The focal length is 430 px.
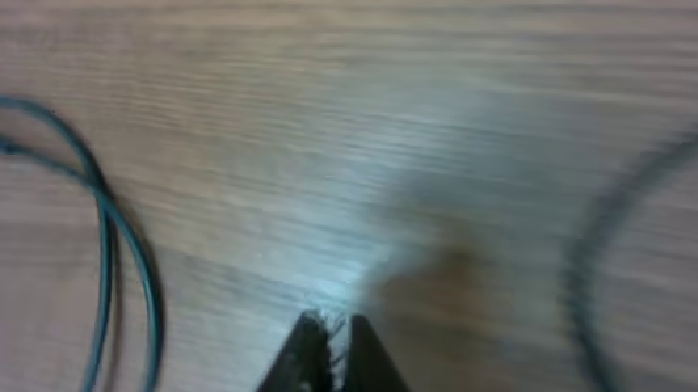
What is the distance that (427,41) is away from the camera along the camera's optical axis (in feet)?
0.49

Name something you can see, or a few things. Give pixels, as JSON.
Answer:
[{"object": "cable", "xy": [151, 289]}]

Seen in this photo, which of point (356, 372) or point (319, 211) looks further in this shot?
point (319, 211)

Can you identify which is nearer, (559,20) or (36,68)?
(559,20)

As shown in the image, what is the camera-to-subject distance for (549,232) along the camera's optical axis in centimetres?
13.7

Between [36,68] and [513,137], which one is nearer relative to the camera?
[513,137]

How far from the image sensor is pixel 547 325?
135mm

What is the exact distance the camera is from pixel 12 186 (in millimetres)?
173

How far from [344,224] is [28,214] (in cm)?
13.1

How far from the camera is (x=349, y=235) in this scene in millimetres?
148

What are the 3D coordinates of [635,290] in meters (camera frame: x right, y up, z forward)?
(0.088, -0.029, 0.132)

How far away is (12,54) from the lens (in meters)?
0.18

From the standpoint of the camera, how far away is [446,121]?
14.6 centimetres

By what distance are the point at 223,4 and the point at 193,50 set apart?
0.02m

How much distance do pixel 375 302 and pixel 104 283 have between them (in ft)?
0.34

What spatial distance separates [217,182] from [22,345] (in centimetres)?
10.2

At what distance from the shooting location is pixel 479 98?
14.5cm

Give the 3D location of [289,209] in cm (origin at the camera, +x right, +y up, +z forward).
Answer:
(-2.1, -0.5, 15.2)
